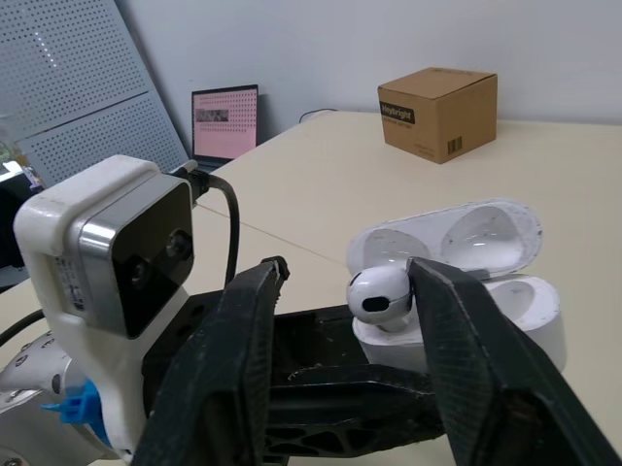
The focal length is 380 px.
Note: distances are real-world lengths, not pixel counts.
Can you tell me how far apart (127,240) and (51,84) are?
1.279 metres

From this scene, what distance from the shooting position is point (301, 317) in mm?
133

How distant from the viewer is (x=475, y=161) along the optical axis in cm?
52.2

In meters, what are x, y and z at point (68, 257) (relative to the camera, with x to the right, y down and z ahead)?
(-0.067, 0.006, 0.104)

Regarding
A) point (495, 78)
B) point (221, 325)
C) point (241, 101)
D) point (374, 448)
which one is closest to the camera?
point (221, 325)

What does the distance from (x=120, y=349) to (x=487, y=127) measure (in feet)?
1.811

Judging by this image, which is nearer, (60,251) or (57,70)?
(60,251)

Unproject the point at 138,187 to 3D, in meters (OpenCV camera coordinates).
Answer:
(-0.056, -0.015, 0.120)

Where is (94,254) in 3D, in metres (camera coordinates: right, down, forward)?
(-0.059, 0.005, 0.102)

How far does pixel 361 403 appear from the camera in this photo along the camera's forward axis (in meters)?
0.097

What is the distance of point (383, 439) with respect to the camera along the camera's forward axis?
9.8 centimetres

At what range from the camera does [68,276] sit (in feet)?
0.351

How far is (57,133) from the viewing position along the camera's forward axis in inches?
44.13

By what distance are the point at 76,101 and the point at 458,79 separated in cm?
111.0

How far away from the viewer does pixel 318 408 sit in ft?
0.329

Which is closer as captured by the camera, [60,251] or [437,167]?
[60,251]

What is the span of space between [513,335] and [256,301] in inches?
1.88

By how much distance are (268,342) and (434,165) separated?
50.4 cm

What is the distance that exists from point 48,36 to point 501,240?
1.359 metres

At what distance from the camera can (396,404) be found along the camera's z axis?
0.094 meters

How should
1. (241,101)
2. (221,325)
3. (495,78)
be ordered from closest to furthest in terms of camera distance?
(221,325)
(495,78)
(241,101)

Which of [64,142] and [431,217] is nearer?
[431,217]

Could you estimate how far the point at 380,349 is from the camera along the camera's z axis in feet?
0.332
